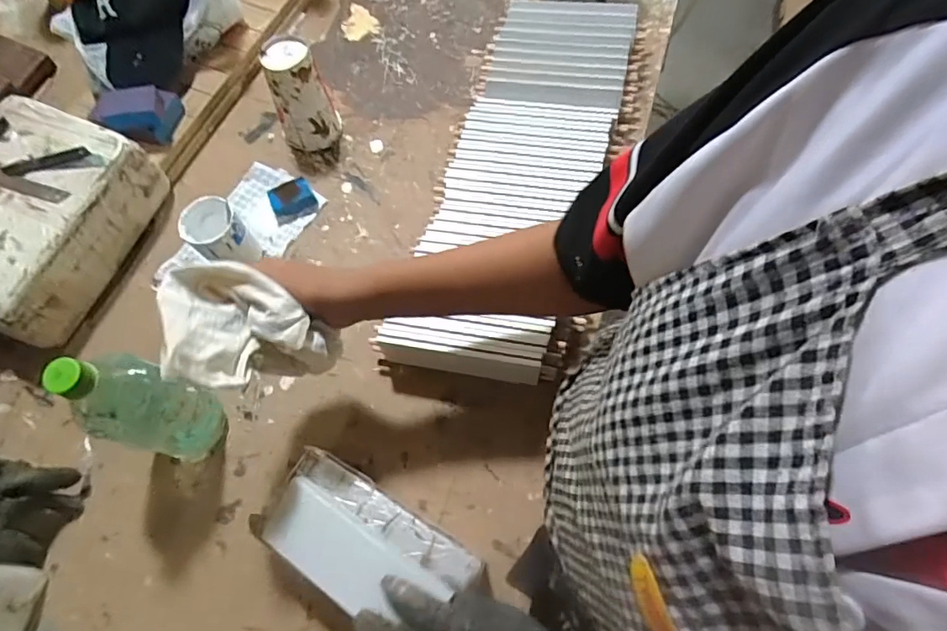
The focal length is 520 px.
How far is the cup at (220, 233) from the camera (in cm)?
63.1
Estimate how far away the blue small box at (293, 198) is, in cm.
68.8
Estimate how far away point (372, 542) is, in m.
0.441
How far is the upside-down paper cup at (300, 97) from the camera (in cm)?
68.5
